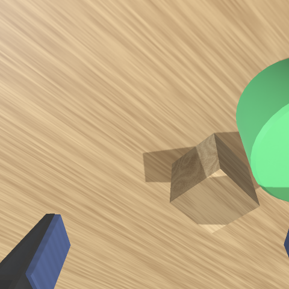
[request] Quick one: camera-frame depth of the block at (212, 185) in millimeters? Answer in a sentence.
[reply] The depth is 99 mm.
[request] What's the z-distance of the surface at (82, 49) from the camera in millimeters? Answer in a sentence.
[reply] It's roughly 103 mm from the lens.
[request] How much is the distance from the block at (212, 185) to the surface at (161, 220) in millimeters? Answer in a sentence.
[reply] It's about 59 mm.
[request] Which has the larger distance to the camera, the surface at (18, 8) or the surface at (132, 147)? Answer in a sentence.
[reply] The surface at (132, 147) is deeper.
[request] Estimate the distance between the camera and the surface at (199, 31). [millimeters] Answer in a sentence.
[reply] It's roughly 94 mm from the lens.
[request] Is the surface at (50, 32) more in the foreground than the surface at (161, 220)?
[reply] yep
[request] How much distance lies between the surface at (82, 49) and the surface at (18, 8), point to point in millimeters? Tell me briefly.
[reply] roughly 24 mm
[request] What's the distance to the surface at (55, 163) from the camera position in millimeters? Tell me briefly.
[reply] Around 135 mm.
